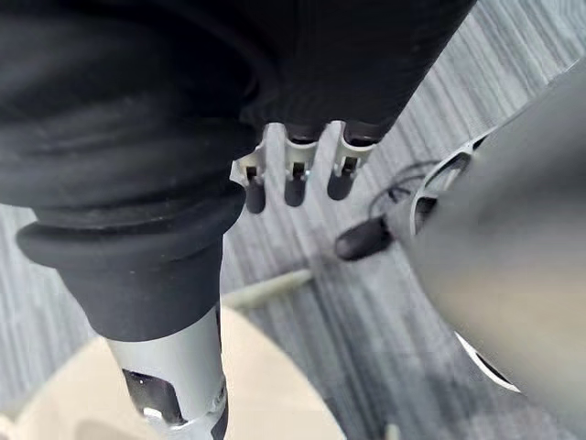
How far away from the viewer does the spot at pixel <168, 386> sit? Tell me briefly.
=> Along the camera's viewing axis, the spot at pixel <168, 386> is 72 millimeters out.
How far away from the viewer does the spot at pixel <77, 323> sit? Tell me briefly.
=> Along the camera's viewing axis, the spot at pixel <77, 323> is 745 millimeters out.
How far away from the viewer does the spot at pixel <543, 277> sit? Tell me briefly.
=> Along the camera's viewing axis, the spot at pixel <543, 277> is 103 millimeters out.
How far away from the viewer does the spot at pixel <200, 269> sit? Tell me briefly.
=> Along the camera's viewing axis, the spot at pixel <200, 269> is 67 millimeters out.
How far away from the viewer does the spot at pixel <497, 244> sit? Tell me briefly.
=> Along the camera's viewing axis, the spot at pixel <497, 244> is 126 millimeters out.
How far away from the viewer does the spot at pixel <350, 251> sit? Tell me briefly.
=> Along the camera's viewing axis, the spot at pixel <350, 251> is 596 millimeters out.
